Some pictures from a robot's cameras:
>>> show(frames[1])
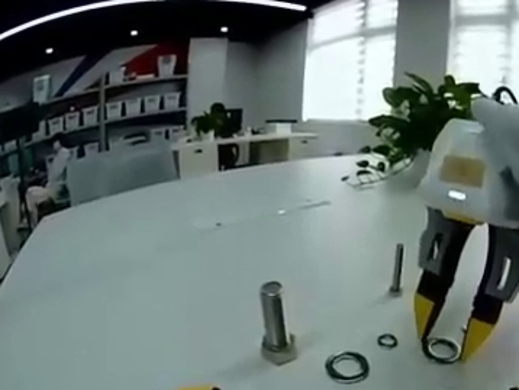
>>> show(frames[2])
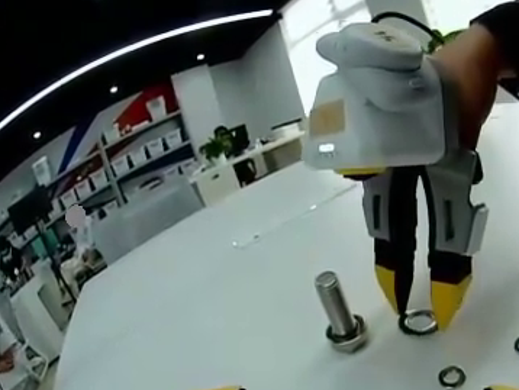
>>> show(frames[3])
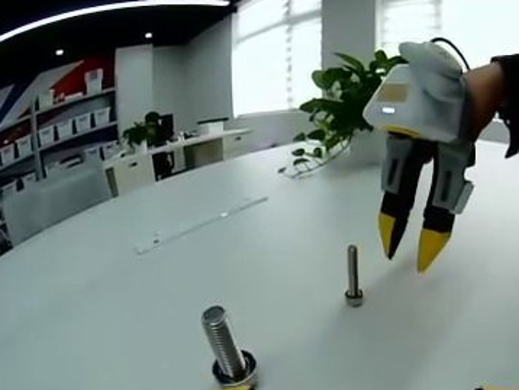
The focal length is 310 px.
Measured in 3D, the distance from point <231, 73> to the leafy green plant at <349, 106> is 4.09 m.
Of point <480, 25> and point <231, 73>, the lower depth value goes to point <480, 25>.
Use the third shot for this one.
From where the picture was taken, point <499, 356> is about 0.16 m away.
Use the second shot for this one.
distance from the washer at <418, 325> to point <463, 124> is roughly 0.16 m
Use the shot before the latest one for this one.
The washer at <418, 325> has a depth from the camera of 0.20 m.
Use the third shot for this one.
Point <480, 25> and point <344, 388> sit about 2.77 m from each other.
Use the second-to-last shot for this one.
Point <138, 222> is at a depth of 1.12 m.
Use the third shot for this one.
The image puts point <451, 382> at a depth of 0.16 m.
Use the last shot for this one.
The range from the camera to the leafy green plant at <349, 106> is 0.81 m.
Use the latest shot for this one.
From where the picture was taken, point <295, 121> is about 3.66 m away.
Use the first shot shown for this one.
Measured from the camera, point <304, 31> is 4.45 m away.
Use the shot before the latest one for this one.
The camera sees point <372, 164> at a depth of 0.13 m.
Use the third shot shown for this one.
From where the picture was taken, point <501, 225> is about 0.39 m away.
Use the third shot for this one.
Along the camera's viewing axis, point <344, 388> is 0.18 m out.
